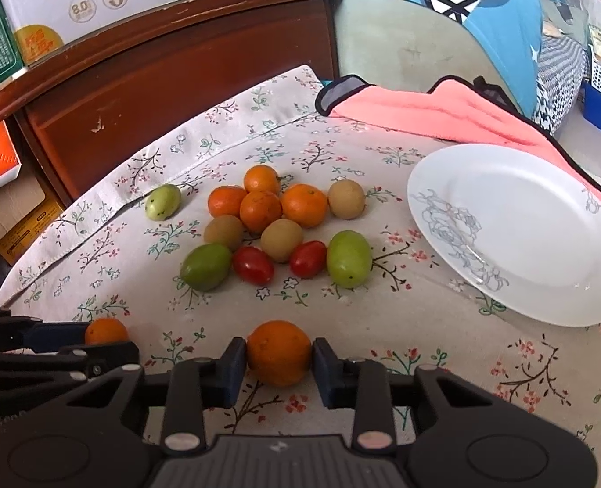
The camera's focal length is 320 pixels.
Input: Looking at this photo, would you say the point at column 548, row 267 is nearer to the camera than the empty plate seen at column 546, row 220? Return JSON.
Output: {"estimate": true}
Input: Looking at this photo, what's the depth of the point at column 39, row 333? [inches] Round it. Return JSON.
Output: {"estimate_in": 6}
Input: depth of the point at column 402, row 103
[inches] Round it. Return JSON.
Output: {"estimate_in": 13}
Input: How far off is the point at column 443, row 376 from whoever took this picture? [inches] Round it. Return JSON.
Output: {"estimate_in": 3}
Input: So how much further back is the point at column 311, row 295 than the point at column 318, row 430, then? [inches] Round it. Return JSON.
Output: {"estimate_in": 2}
